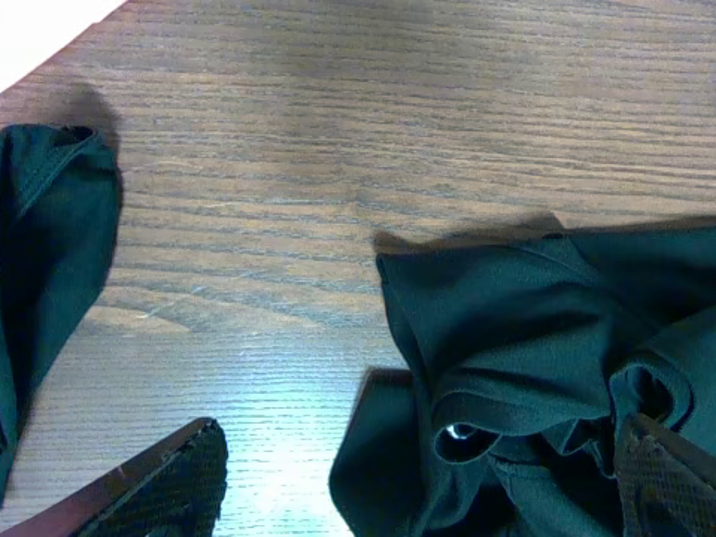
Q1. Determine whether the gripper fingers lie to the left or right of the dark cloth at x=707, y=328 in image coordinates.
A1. left

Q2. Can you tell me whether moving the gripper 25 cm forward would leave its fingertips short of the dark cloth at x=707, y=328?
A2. No.

